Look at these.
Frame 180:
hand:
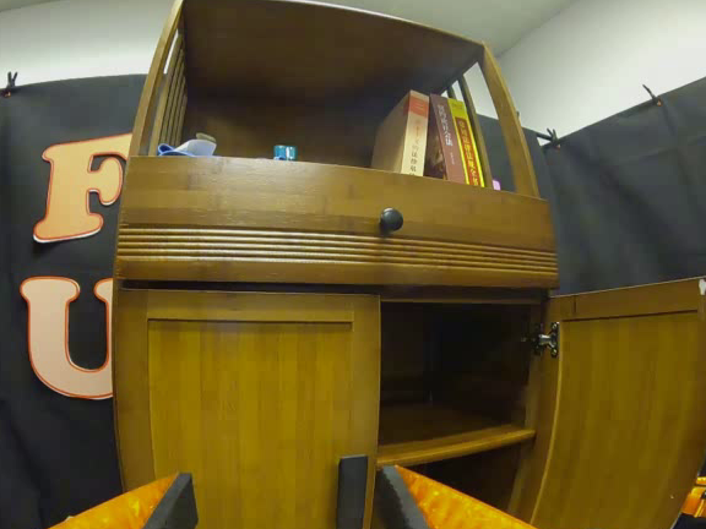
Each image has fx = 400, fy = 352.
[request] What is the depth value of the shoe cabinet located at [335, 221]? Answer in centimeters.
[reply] ~42.6 cm.
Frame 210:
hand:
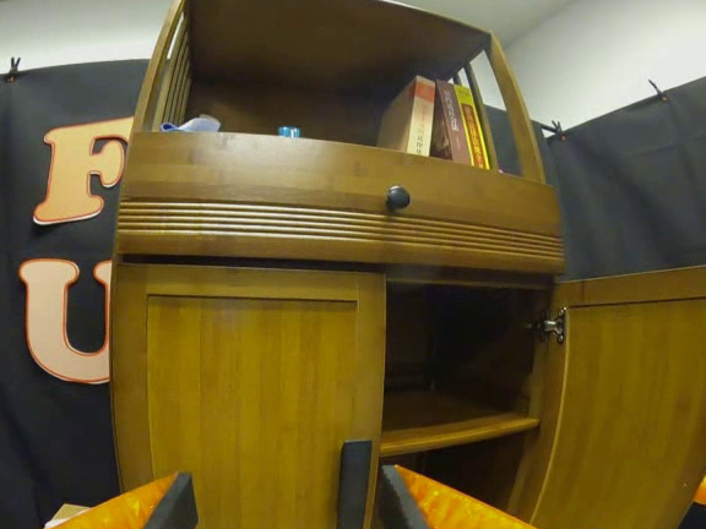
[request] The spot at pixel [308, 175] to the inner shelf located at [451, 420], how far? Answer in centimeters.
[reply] ~45.7 cm.
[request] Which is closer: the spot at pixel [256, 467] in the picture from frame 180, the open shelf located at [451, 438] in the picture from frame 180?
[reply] The spot at pixel [256, 467] in the picture from frame 180.
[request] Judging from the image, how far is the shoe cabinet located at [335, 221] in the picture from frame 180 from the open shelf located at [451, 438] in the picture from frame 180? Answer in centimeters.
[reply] ~40.6 cm.
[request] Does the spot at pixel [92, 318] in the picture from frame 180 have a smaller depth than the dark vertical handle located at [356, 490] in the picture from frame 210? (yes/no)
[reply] No.
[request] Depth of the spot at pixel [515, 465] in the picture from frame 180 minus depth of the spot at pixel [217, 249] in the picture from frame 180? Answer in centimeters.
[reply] ~14.0 cm.
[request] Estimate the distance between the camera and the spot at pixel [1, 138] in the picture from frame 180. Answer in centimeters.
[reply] ~72.2 cm.
